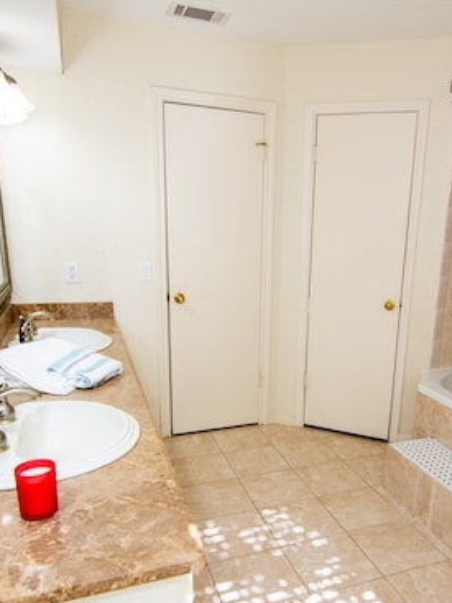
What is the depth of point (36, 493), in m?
1.02
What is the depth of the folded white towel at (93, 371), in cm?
180.9
